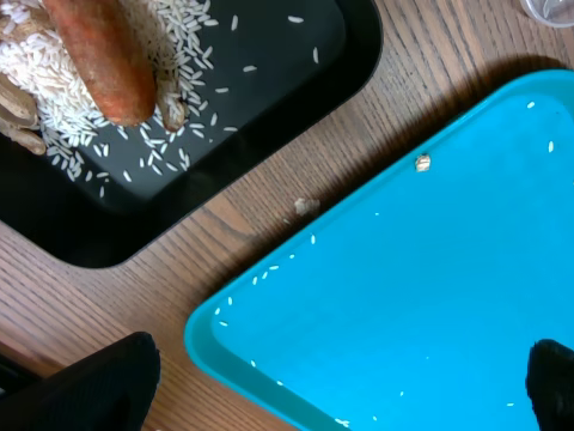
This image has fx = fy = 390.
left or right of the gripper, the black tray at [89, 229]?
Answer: Left
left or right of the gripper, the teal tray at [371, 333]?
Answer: Right
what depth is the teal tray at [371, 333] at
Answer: 0.29m
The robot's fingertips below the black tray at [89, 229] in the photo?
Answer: Yes
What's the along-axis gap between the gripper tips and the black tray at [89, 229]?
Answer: 0.11m
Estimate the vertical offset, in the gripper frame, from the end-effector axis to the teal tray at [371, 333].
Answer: 0.13m down
